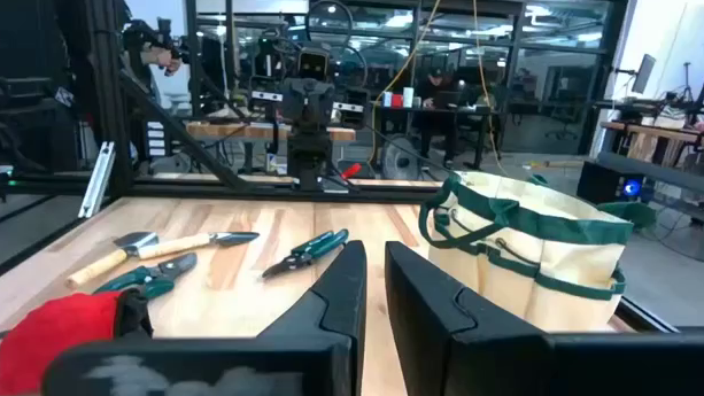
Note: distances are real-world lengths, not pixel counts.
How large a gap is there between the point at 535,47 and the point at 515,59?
371mm

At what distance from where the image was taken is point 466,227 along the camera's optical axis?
351 millimetres

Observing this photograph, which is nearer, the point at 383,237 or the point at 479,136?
the point at 383,237

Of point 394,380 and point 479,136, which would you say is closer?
point 394,380

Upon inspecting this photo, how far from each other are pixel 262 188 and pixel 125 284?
36.8cm

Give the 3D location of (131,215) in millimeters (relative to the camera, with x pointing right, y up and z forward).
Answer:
(-381, -30, 637)

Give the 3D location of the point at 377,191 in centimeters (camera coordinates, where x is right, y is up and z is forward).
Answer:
(5.4, 1.5, 81.3)

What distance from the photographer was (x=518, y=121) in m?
5.073

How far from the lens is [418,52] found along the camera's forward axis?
4.638 m

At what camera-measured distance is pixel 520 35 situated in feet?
15.443

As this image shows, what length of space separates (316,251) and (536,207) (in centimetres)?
27.8

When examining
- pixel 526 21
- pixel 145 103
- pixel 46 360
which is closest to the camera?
pixel 46 360

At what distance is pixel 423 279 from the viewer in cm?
8.0

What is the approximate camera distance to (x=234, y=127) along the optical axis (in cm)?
168.3

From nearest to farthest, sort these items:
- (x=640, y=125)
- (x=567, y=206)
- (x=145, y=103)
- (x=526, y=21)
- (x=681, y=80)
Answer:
(x=567, y=206), (x=145, y=103), (x=640, y=125), (x=681, y=80), (x=526, y=21)

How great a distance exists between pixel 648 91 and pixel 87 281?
17.387ft

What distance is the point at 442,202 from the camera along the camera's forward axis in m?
0.389

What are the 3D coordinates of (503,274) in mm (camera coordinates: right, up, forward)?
(130, -66, 322)

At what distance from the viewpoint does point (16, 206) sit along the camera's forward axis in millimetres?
668

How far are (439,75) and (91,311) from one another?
4733 millimetres

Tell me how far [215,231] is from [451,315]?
583mm

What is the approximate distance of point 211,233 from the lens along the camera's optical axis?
1.815ft
